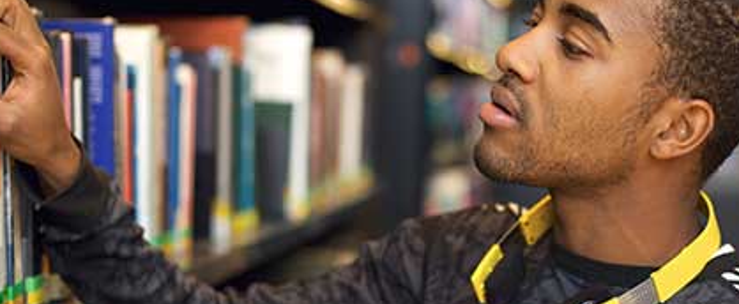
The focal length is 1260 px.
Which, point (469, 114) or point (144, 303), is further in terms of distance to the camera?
point (469, 114)

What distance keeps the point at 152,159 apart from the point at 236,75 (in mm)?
372

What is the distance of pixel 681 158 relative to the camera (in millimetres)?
1411

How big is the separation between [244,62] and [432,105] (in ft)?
8.26

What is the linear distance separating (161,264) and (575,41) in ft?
1.67

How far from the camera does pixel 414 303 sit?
158 centimetres

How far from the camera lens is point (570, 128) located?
1.34 m

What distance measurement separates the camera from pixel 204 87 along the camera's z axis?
179 centimetres

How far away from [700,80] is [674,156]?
9 cm

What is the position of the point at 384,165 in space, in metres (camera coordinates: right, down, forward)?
(0.04, 0.03, 3.12)

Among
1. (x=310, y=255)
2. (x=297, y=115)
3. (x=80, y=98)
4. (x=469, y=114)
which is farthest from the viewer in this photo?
(x=469, y=114)

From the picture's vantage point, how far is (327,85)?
2544 millimetres

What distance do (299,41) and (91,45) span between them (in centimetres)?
89

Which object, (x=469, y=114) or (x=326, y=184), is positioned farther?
(x=469, y=114)

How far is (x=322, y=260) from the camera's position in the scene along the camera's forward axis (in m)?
2.82

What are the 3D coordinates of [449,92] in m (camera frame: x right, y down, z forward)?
(0.33, -0.25, 5.24)

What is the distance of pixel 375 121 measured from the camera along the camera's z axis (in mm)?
3125

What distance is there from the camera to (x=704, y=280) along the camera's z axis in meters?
1.32

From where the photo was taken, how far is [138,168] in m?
1.53

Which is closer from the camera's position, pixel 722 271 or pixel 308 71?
pixel 722 271

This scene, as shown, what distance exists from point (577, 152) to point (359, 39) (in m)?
1.77

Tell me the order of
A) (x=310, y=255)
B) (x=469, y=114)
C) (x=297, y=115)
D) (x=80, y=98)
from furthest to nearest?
(x=469, y=114) → (x=310, y=255) → (x=297, y=115) → (x=80, y=98)

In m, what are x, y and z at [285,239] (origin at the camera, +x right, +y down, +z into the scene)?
(-0.13, 0.14, 2.05)
